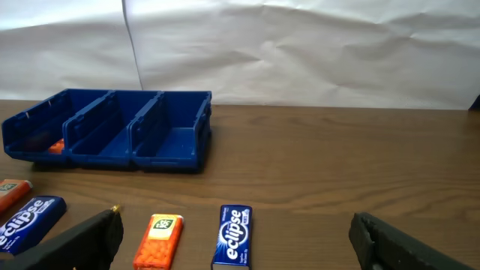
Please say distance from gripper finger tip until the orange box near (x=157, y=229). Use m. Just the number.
0.212

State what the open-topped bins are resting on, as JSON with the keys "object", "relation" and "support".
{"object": "open-topped bins", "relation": "on", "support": "brown wooden table"}

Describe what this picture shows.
Between two dark gripper fingers, a wooden tabletop holds three blue bins and several small blue and orange packs in front of a white backdrop.

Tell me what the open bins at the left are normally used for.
Holding and sorting small items

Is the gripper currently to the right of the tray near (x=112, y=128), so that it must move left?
Yep

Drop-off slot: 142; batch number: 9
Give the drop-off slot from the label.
Slot 142

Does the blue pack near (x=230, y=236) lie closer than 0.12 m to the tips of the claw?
Nope

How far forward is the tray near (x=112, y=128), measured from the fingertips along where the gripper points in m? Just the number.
0.344

